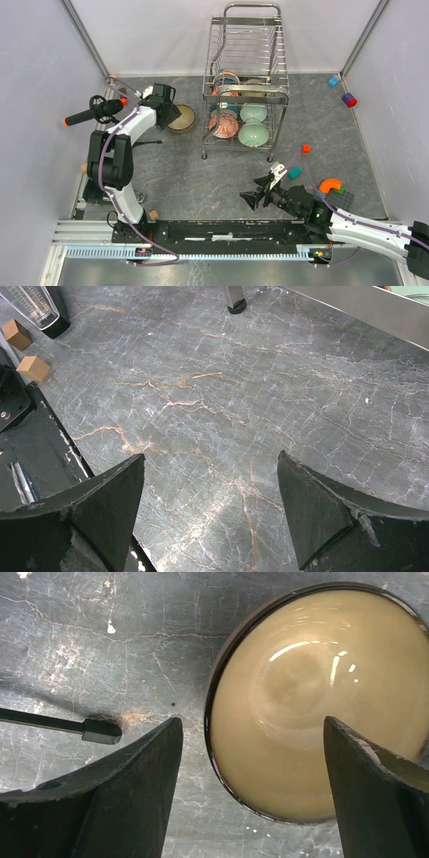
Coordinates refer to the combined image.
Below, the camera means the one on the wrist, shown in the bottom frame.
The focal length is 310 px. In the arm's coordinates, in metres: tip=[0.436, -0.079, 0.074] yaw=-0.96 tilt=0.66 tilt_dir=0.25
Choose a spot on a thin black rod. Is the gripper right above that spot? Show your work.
Thin black rod: at (32, 721)
Where the gripper would land: (239, 707)
Offset right in the image ≈ -0.109 m
Offset up in the image ≈ -0.003 m
Image right, in the arm's axes = (cos(yaw), sin(yaw)) = (cos(-0.96), sin(-0.96)) = (0.574, -0.819)
Image up, in the arm's axes = (-sin(yaw), cos(yaw)) = (0.819, 0.574)
Move = offset right · image right + offset up · image up = -0.109 · (0.574, -0.819) + (-0.003) · (0.819, 0.574) = (-0.065, 0.088) m
Target = tip + move = (0.436, -0.079) + (-0.065, 0.088) = (0.371, 0.009) m
Length of the move = √((-0.065)² + 0.088²) = 0.109 m
Lined up (within 0.02 m)? 0.109 ≥ 0.02, so no
